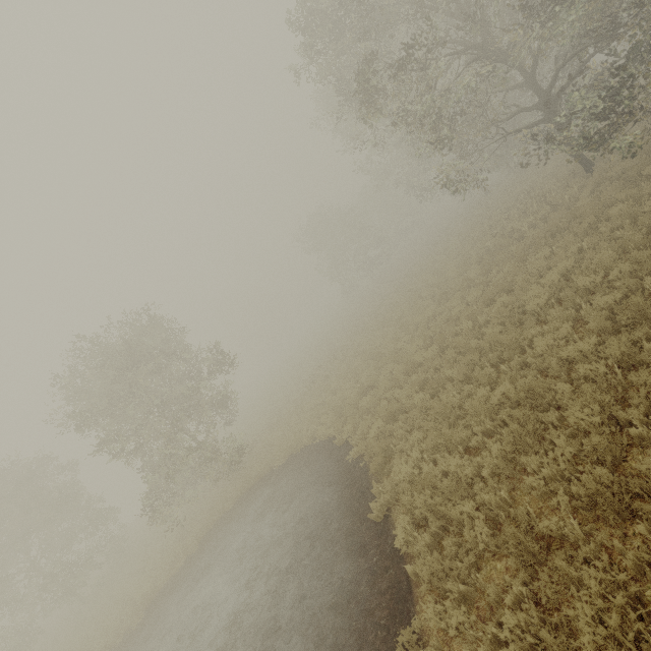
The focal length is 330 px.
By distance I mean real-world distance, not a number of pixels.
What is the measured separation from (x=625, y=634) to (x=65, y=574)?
2643 cm

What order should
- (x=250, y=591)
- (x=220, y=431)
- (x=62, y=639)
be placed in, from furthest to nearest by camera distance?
(x=220, y=431) > (x=62, y=639) > (x=250, y=591)

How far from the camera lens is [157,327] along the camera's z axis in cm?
1844

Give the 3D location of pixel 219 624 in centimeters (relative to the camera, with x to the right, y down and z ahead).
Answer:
(-310, 872, 951)

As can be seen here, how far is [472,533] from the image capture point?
523cm

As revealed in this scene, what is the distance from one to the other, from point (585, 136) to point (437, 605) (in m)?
14.4

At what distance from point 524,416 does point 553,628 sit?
352 cm

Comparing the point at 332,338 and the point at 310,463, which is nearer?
the point at 310,463

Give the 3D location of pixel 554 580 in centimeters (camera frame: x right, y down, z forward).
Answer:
(283, 314, 401)

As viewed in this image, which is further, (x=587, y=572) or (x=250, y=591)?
(x=250, y=591)

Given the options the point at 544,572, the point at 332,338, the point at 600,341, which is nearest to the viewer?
the point at 544,572

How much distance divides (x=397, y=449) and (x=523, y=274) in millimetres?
7772

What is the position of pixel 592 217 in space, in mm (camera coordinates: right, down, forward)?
(8588, -3484, 10469)

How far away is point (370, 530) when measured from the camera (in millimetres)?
7789

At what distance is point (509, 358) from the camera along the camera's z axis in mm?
9023

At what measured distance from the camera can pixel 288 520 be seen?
1124 cm

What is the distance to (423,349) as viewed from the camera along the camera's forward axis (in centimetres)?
1288

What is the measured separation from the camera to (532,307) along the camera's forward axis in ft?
30.2

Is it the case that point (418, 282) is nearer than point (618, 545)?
No

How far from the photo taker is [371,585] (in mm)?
6535
